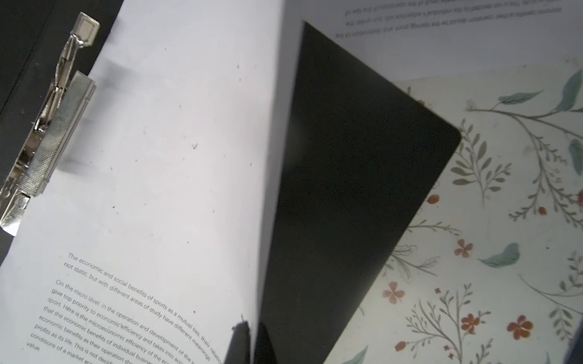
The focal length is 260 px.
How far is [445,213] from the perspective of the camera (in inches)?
7.55

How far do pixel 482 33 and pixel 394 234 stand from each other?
0.434 ft

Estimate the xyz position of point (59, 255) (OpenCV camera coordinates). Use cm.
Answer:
(-14.5, 4.3, 14.1)

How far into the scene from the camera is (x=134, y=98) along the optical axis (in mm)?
143

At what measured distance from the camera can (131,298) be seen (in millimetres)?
148

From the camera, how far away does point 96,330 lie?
0.147m

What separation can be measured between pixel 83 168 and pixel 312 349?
18.5cm

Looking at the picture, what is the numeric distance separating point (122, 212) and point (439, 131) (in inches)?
8.17

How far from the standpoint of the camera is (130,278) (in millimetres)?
147

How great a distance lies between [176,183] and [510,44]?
0.227 metres

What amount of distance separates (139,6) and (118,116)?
6.2 cm

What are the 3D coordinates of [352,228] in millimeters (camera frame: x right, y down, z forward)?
(39, 29, 181)

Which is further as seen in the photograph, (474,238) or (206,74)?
(474,238)

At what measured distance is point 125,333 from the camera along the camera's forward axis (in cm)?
15.0

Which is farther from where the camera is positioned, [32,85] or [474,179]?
[474,179]

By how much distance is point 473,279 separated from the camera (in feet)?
0.648

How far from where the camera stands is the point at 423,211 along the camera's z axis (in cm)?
18.9

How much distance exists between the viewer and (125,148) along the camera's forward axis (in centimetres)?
14.3

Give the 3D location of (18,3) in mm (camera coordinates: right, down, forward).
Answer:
(-162, -100, 134)

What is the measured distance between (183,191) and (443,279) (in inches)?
7.18

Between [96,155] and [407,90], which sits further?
[407,90]
